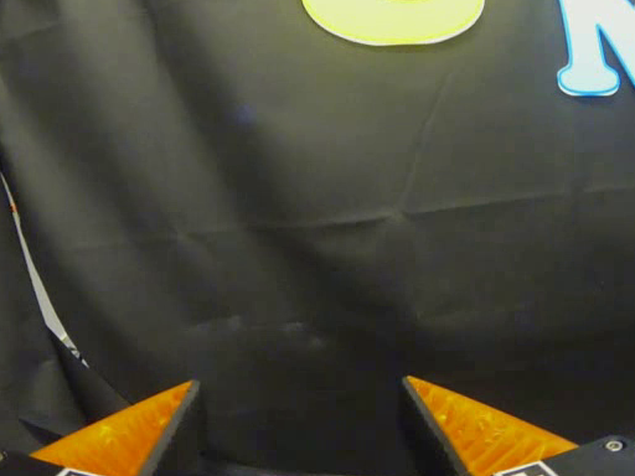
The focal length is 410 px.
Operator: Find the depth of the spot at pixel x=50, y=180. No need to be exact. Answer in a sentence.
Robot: The range from the camera to the spot at pixel x=50, y=180 is 51 cm.
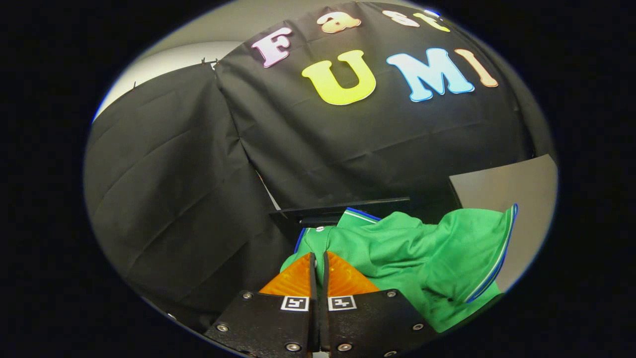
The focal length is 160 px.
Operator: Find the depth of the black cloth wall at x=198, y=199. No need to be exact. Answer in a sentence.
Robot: The range from the camera to the black cloth wall at x=198, y=199 is 58 cm.
